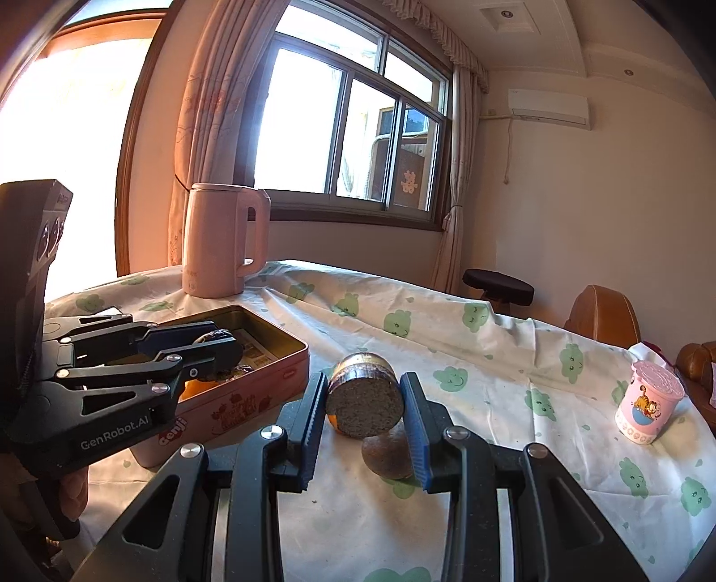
(1) Please determine whether the point at (501, 300) is closer to the camera than the brown fruit at (387, 459). Answer in JSON.
Solution: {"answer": false}
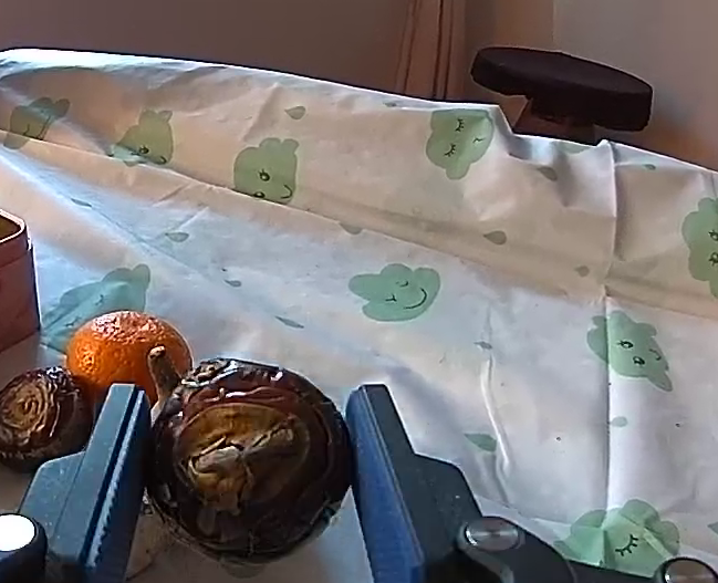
(2) Please determine whether the point at (605, 321) is closer to the camera than the dark wrinkled fruit at (249, 460). Answer in JSON.
Solution: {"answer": false}
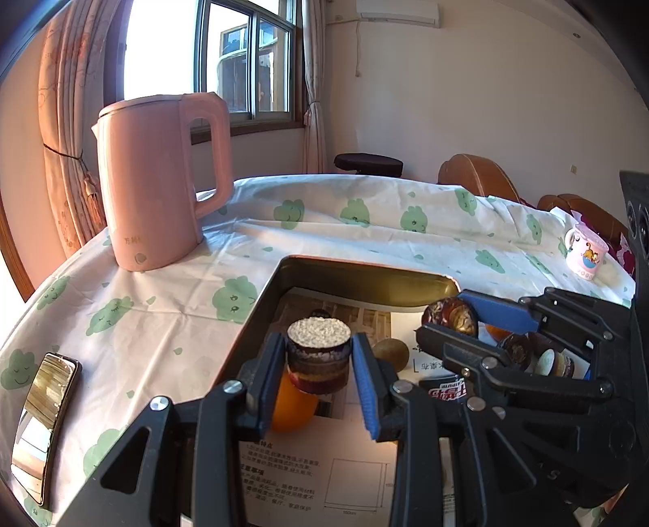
(3) Please determine whether the small brown fruit at (392, 353) is closer to the camera than the pink kettle at (158, 178). Answer in JSON.
Solution: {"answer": true}
